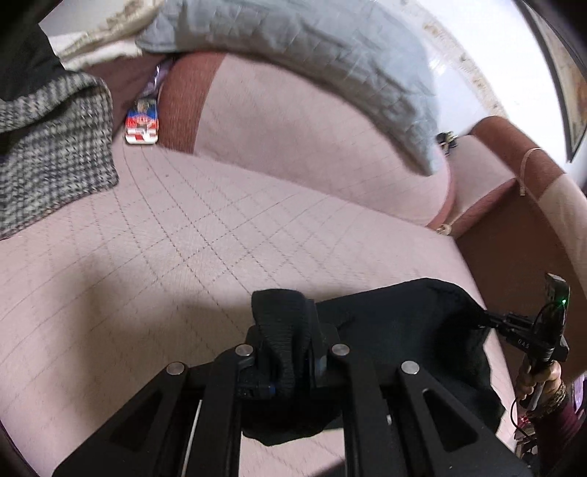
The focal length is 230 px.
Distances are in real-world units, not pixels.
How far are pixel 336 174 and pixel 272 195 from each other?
154mm

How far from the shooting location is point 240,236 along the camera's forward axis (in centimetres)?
26.2

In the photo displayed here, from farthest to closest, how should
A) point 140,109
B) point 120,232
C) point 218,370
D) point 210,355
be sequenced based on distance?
point 140,109
point 120,232
point 210,355
point 218,370

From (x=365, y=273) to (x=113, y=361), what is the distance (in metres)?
0.32

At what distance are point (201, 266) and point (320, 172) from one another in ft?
0.97

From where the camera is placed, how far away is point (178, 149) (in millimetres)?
329

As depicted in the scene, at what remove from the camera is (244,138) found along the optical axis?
0.35 m

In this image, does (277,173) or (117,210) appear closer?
(117,210)

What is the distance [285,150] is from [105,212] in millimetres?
303

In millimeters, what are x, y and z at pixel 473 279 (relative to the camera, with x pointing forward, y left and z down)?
(548, -592, 109)

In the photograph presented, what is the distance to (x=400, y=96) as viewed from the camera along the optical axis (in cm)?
30.8

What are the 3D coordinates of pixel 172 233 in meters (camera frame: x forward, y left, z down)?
(0.221, 0.129, -0.013)

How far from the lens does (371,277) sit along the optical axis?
0.32m

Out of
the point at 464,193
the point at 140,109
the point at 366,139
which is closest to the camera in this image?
the point at 140,109

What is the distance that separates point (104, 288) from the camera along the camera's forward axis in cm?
14.9

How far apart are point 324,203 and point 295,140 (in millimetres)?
125

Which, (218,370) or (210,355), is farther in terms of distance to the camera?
(210,355)

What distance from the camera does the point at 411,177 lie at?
0.45 m

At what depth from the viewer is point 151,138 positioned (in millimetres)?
286

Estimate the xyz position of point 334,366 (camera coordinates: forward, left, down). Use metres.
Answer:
(0.076, -0.017, 0.046)

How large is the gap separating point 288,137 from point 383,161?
8.16 inches

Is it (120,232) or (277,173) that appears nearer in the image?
(120,232)

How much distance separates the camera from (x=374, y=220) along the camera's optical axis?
444mm
